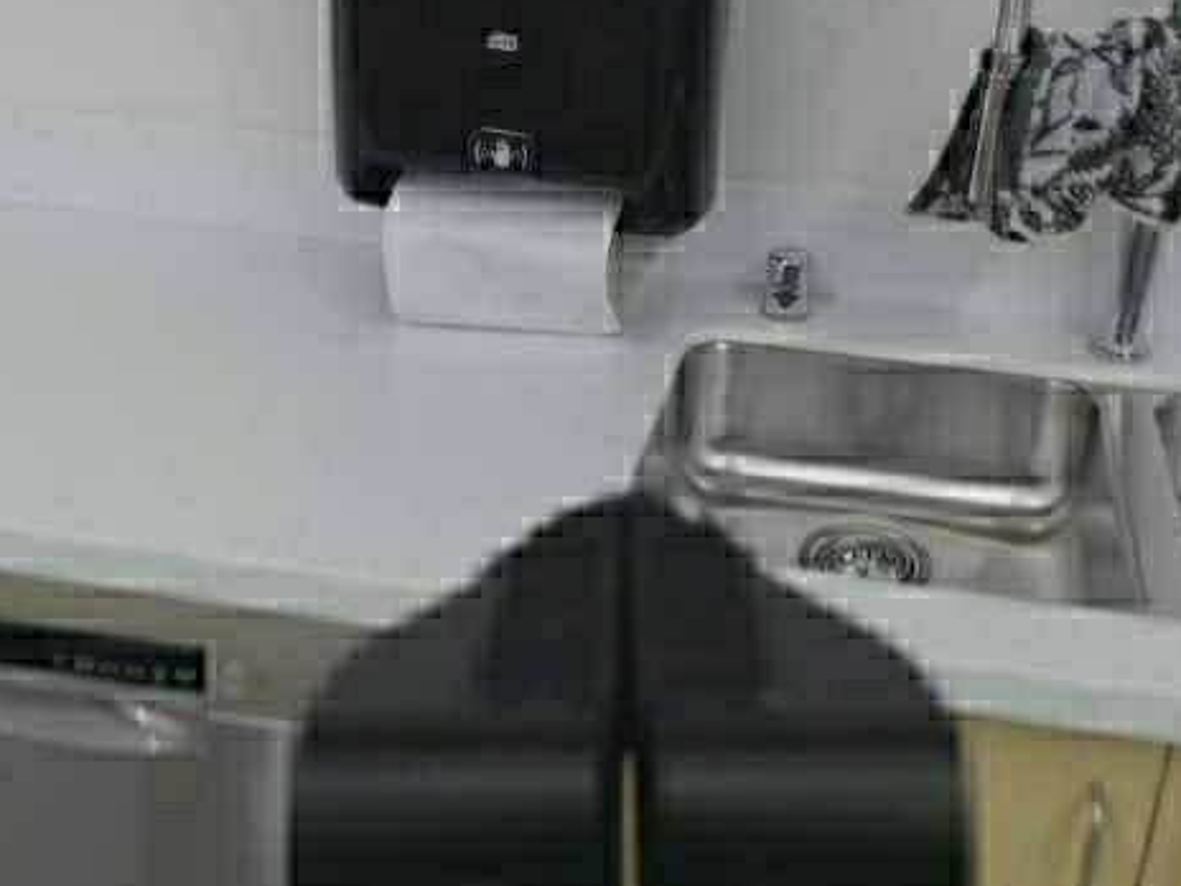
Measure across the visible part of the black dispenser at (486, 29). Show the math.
Physical size ≈ 28.9 cm
Edges: (334, 29), (721, 29)
Apparent size = 721 − 334 = 387 px
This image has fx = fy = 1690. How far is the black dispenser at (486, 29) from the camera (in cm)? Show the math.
Depth = focal length × physical size / apparent size = 1690 × 28.9 / 387 = 126.2 cm
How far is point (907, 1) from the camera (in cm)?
134.3
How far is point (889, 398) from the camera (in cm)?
136.5
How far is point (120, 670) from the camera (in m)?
1.09
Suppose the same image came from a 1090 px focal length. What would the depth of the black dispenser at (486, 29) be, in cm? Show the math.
Depth = focal length × physical size / apparent size = 1090 × 28.9 / 387 = 81.4 cm
